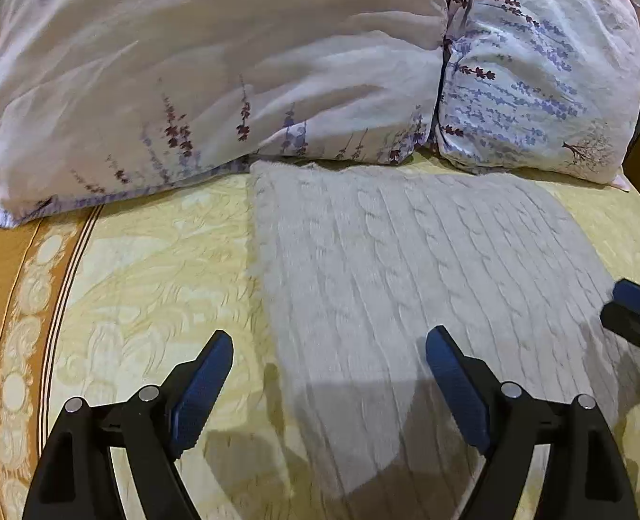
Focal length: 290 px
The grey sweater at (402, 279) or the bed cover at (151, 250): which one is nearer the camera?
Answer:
the grey sweater
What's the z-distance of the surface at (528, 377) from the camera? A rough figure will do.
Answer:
0.11 meters
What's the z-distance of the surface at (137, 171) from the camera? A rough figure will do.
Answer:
0.20 meters
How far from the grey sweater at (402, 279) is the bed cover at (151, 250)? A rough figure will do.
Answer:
0.17 meters
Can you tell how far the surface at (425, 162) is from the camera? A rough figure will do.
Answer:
0.25 meters
